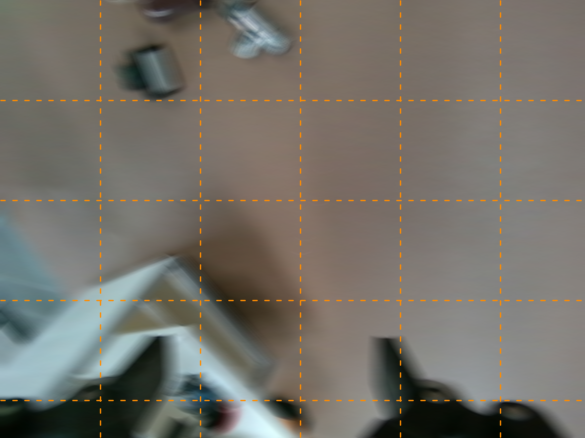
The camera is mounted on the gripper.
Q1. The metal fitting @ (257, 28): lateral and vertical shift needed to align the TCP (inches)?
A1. Left by 0.9 in; up by 8.4 in.

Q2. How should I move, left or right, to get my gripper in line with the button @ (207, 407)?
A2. Left.

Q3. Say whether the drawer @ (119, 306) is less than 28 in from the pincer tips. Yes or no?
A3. Yes.

